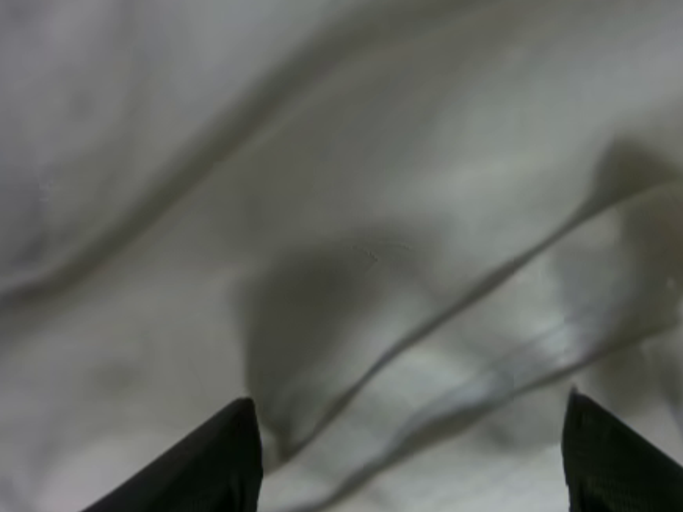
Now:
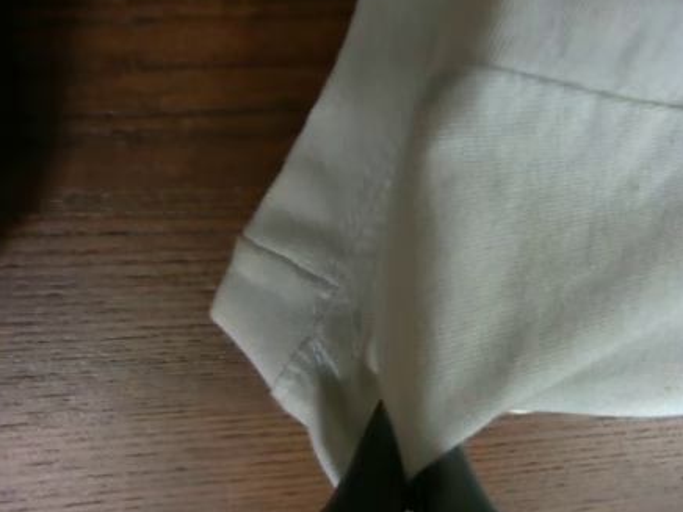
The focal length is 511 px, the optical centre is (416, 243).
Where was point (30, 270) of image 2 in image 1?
out of view
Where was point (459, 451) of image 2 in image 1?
on the gripper
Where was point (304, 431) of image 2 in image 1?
out of view
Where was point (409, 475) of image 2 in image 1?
on the gripper
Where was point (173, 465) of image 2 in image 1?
out of view
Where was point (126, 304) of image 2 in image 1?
out of view
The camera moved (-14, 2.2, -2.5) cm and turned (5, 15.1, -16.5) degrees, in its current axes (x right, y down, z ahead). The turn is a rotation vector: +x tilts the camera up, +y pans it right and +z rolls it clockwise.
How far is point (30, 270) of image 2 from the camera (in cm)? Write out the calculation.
Same point in image 1: out of view, so can't triangulate
Depth ≈ 9.5 cm
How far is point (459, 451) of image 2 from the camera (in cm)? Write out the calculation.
Same point in image 1: it moves with the camera, so can't triangulate
Depth ≈ 7.1 cm
